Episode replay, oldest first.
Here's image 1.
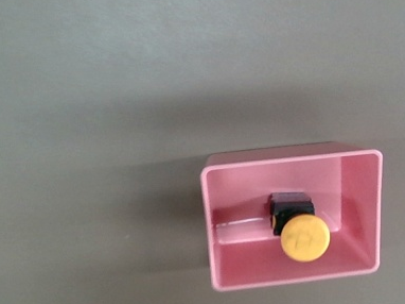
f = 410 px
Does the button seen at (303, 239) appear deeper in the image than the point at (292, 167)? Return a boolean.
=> false
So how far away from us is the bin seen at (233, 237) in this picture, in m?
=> around 0.404 m
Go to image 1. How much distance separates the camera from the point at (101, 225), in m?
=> around 0.396 m
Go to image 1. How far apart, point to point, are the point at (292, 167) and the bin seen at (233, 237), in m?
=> around 0.090 m
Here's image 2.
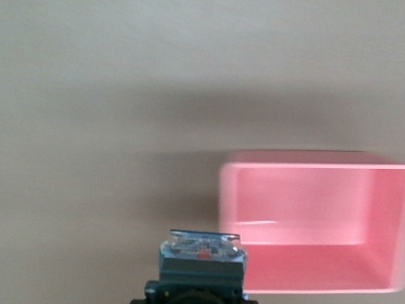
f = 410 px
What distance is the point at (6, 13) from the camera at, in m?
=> around 0.343 m
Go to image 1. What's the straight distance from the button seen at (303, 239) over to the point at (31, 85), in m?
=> around 0.266 m
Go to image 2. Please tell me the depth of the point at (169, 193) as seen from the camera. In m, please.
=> around 0.377 m
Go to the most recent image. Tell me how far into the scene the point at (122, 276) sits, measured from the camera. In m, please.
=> around 0.397 m
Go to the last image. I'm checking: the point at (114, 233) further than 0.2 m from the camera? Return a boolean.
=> true
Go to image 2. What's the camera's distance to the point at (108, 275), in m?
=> around 0.397 m
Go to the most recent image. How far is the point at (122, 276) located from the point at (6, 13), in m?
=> around 0.252 m
